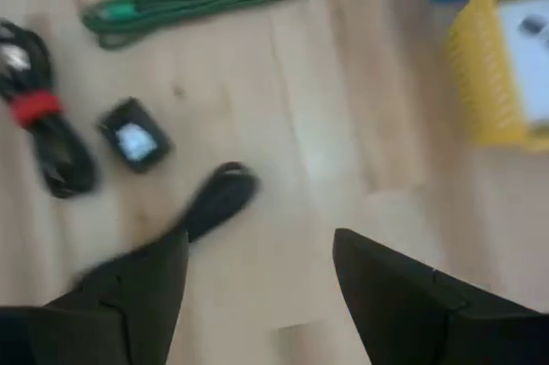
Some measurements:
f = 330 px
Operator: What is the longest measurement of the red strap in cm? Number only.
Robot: 2.8
